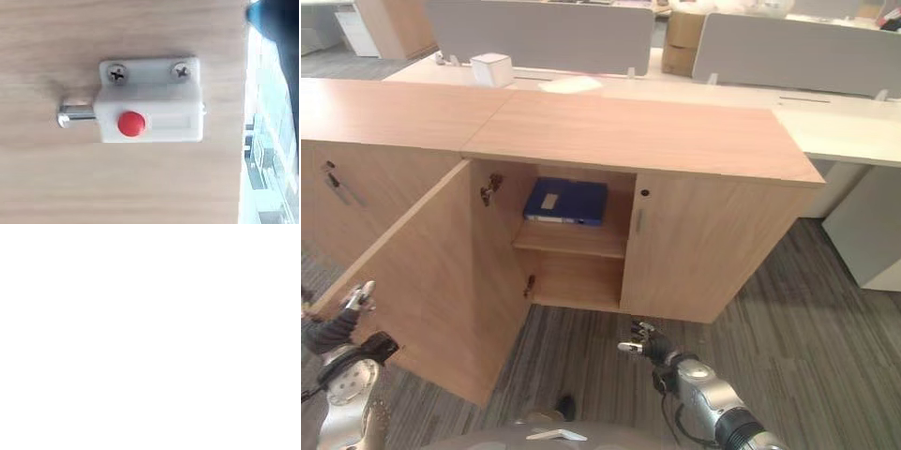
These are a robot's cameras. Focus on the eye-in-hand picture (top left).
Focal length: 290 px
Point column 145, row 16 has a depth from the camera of 10 cm.
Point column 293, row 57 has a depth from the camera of 6 cm.
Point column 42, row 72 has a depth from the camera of 12 cm.
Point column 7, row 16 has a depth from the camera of 11 cm.
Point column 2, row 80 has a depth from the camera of 12 cm.
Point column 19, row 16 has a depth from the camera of 11 cm.
